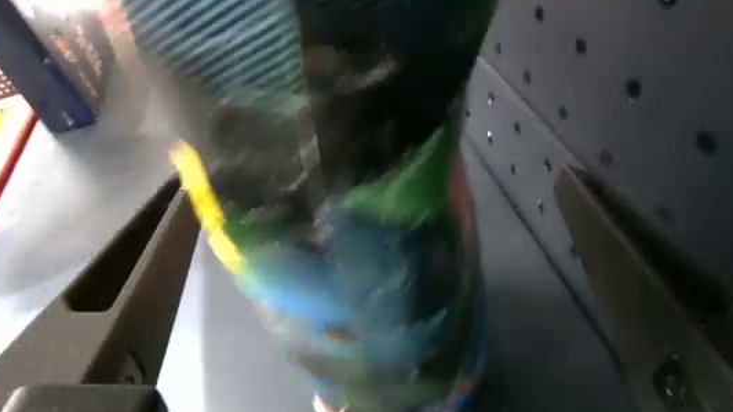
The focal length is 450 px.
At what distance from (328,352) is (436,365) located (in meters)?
0.03

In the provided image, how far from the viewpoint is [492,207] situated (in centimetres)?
23.4

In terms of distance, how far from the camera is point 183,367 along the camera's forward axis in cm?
19.9

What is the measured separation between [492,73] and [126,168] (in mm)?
237

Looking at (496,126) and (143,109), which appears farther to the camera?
(143,109)

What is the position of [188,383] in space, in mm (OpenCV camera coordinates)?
(-77, 76, 194)

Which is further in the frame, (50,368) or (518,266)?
(518,266)

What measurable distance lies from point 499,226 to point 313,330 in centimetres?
15.8

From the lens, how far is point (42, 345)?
0.07 metres

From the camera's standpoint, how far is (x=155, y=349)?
3.51 inches

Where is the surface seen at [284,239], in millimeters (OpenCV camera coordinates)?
(-13, 5, 69)

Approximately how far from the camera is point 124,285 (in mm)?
79

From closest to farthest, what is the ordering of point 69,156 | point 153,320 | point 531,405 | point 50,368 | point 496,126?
point 50,368 → point 153,320 → point 531,405 → point 496,126 → point 69,156

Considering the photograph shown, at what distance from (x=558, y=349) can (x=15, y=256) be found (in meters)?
0.29

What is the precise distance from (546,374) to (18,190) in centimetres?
33.0

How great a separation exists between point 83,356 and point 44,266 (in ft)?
0.74

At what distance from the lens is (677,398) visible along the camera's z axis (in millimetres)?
80

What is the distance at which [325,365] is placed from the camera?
102mm

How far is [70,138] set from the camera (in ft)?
1.06

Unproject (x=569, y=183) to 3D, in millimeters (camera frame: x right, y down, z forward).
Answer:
(51, -6, 114)

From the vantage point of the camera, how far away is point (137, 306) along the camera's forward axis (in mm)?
81

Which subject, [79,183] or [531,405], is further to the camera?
[79,183]

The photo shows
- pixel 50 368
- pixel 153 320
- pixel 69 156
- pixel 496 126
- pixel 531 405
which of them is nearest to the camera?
pixel 50 368
